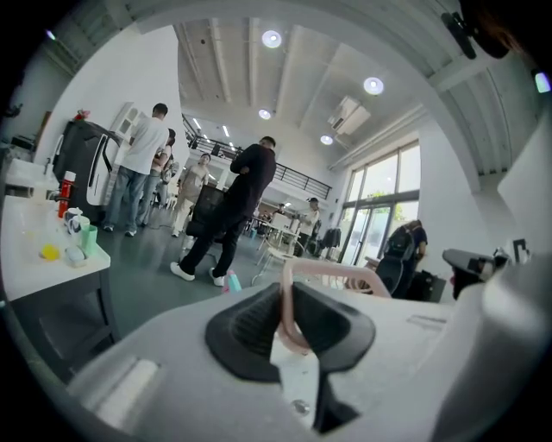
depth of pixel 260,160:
117 cm
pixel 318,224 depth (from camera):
276 cm
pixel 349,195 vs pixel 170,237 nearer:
pixel 170,237
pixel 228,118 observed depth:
539 cm
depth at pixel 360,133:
433 cm
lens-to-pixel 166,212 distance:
290 cm
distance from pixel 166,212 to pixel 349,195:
665 cm
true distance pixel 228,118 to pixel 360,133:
628 cm
